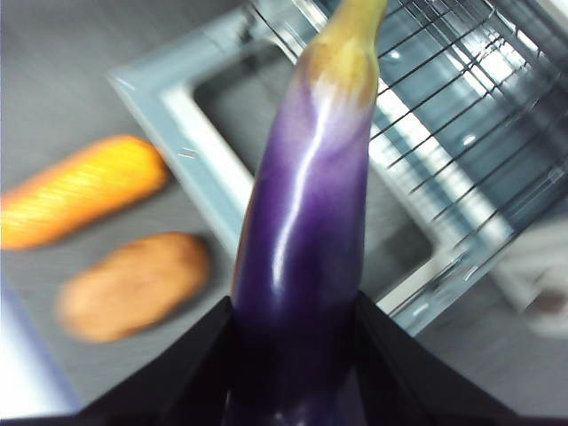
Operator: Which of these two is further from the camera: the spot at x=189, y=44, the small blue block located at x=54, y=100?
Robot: I can't find the small blue block in this picture.
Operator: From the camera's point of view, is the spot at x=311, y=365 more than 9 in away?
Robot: no
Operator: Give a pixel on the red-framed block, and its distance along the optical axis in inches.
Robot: I can't spot any red-framed block.
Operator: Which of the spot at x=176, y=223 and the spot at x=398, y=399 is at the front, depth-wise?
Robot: the spot at x=398, y=399
